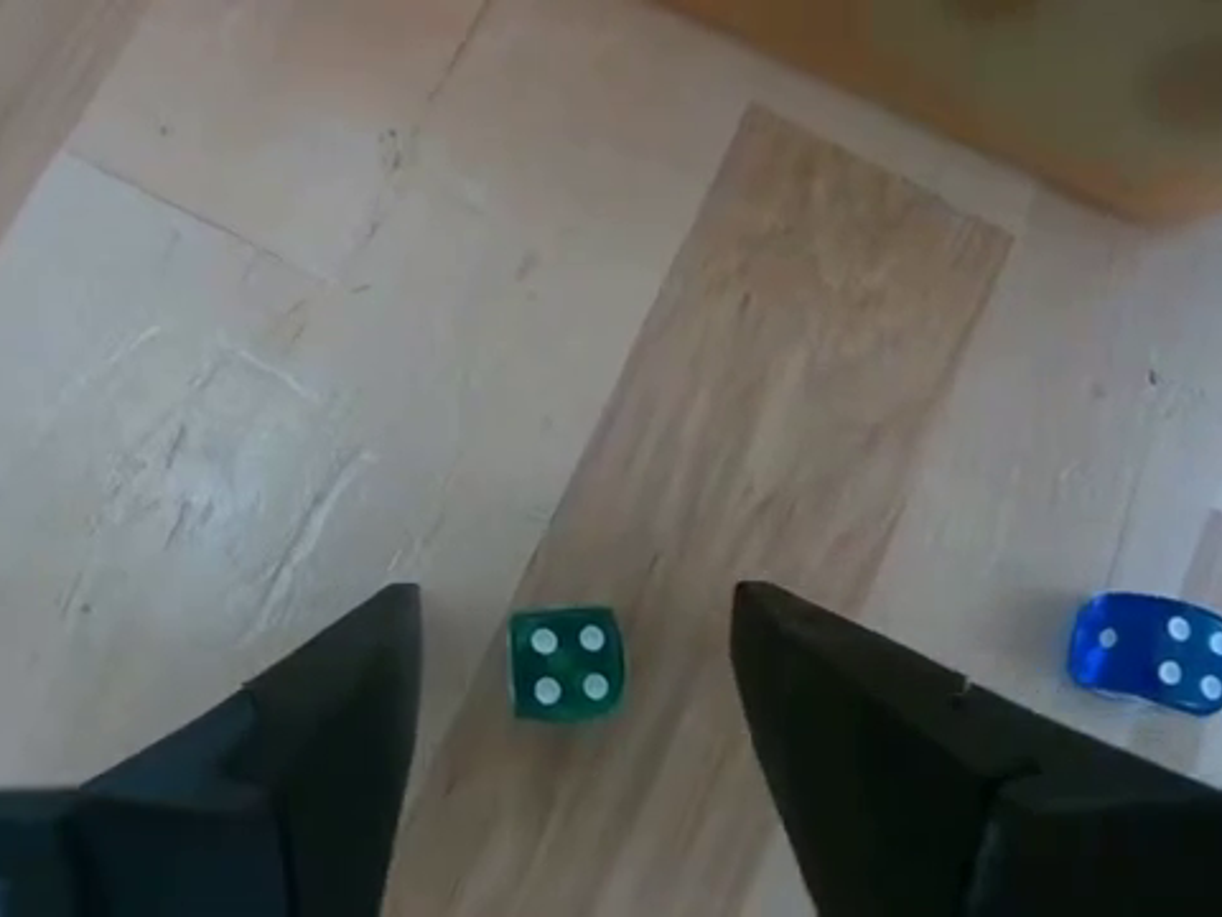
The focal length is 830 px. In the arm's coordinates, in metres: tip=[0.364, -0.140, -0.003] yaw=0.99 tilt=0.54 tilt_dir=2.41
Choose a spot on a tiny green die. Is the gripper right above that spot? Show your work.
Tiny green die: pixel (566, 666)
Where the gripper would land: (588, 610)
Error right in the image ≈ -0.004 m
Error up in the image ≈ -0.006 m
Image right, in the arm's axes = (cos(yaw), sin(yaw)) = (cos(0.99), sin(0.99)) = (0.549, 0.836)
Image up, in the arm's axes = (-sin(yaw), cos(yaw)) = (-0.836, 0.549)
Move = error right * image right + error up * image up = -0.004 * (0.549, 0.836) + (-0.006) * (-0.836, 0.549) = (0.003, -0.007) m
Goal = tip + move = (0.364, -0.140) + (0.003, -0.007) = (0.367, -0.147) m
Length of the move = sqrt(0.003^2 + (-0.007)^2) = 0.008 m
Lined up (within 0.02 m)? 0.008 < 0.02, so yes
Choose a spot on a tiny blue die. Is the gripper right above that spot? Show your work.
Tiny blue die: pixel (1154, 653)
Where the gripper would land: (588, 610)
Error right in the image ≈ 0.075 m
Error up in the image ≈ -0.006 m
Image right, in the arm's axes = (cos(yaw), sin(yaw)) = (cos(0.99), sin(0.99)) = (0.549, 0.836)
Image up, in the arm's axes = (-sin(yaw), cos(yaw)) = (-0.836, 0.549)
Move = error right * image right + error up * image up = 0.075 * (0.549, 0.836) + (-0.006) * (-0.836, 0.549) = (0.046, 0.059) m
Goal = tip + move = (0.364, -0.140) + (0.046, 0.059) = (0.410, -0.081) m
Length of the move = sqrt(0.046^2 + 0.059^2) = 0.075 m
Lined up (within 0.02 m)? 0.075 >= 0.02, so no
